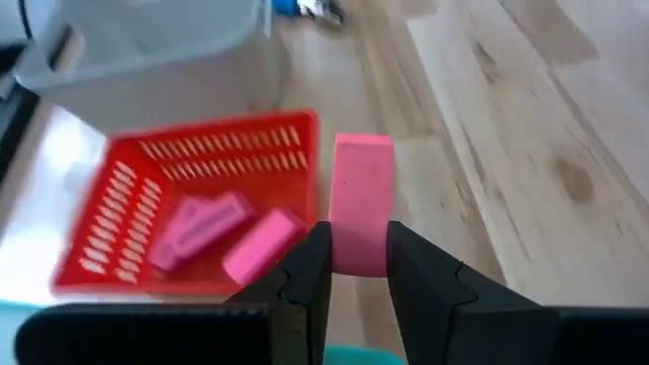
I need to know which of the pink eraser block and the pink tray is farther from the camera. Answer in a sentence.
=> Of the pink eraser block and the pink tray, the one sitting further away is the pink tray.
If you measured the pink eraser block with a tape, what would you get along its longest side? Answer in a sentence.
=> Taking its longest dimension, the pink eraser block measures about 0.047 meters.
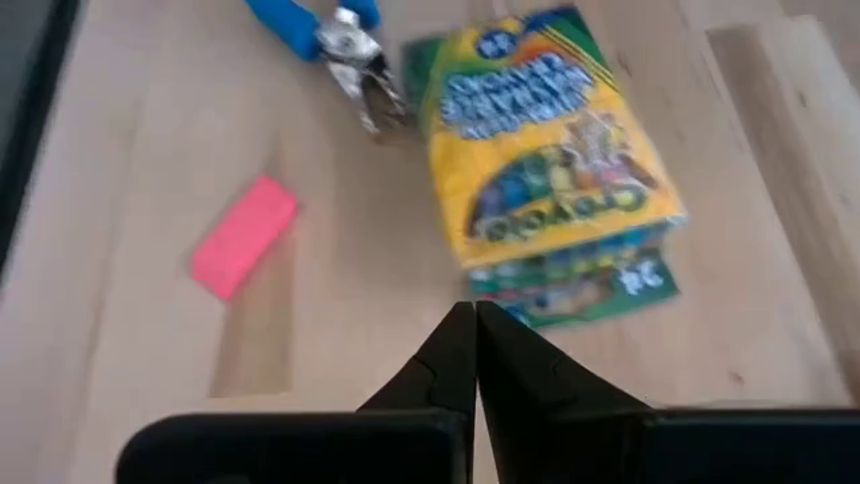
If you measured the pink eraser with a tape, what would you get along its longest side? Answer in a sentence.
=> Taking its longest dimension, the pink eraser measures about 0.049 meters.
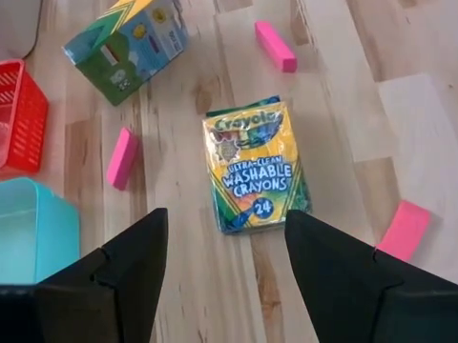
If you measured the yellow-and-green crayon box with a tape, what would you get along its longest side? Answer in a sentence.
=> Taking its longest dimension, the yellow-and-green crayon box measures about 0.100 meters.
